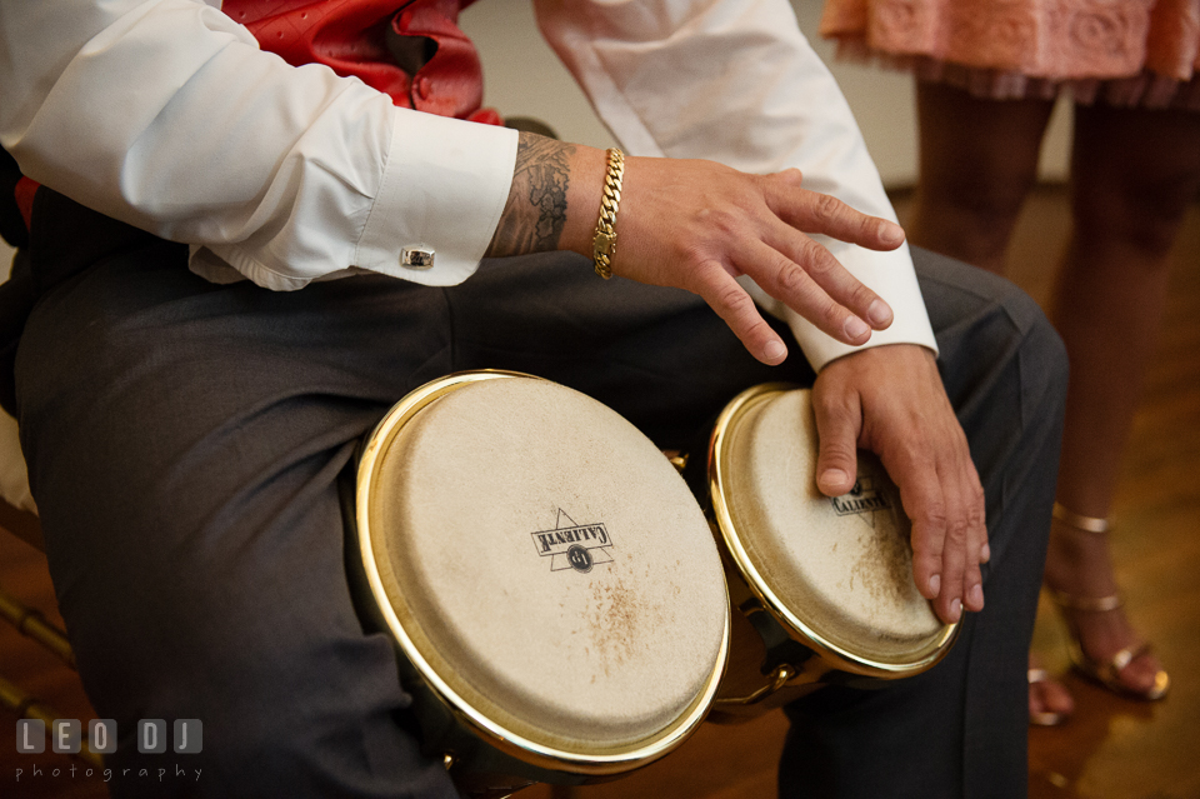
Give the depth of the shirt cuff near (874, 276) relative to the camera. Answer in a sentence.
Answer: The shirt cuff near (874, 276) has a depth from the camera of 661 mm.
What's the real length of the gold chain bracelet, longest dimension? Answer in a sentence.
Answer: The longest side of the gold chain bracelet is approximately 68 mm.
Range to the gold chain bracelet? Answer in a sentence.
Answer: The gold chain bracelet is at a depth of 593 mm.
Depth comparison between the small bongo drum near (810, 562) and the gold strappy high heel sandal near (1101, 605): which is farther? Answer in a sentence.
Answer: From the camera's viewpoint, the farther of the small bongo drum near (810, 562) and the gold strappy high heel sandal near (1101, 605) is the gold strappy high heel sandal.
